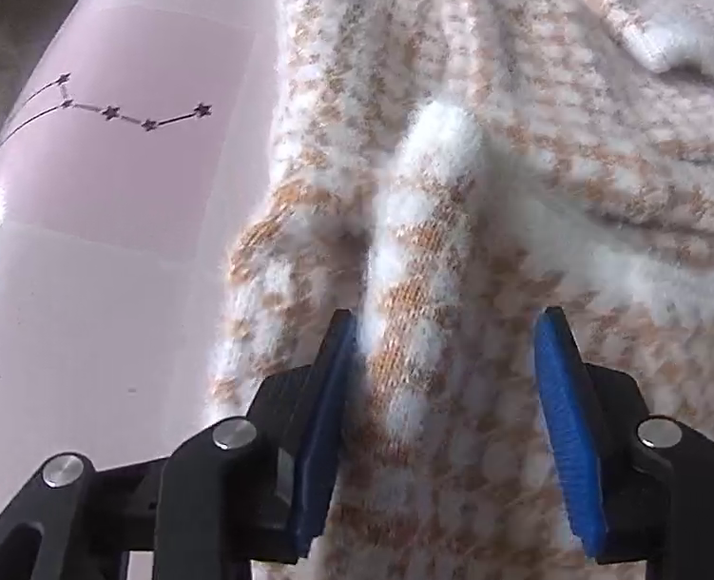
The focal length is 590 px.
How far is it from the spot at (406,211) over to the spot at (109,7)?
(A) 152 millimeters (B) 74 millimeters

A

How far is it from the spot at (333,176) over to the spot at (488,435)?
(A) 71 millimeters (B) 18 millimeters (C) 35 millimeters

A

How far is it from the spot at (697,473) over to the spot at (369,215)?
(A) 98 millimeters (B) 210 millimeters

A

camera to the spot at (333,176) distance pls
(A) 210 millimeters (B) 314 millimeters (C) 140 millimeters (D) 470 millimeters

C

What is the distance between the camera and the spot at (516,527)?
(A) 59 millimeters (B) 120 millimeters

B

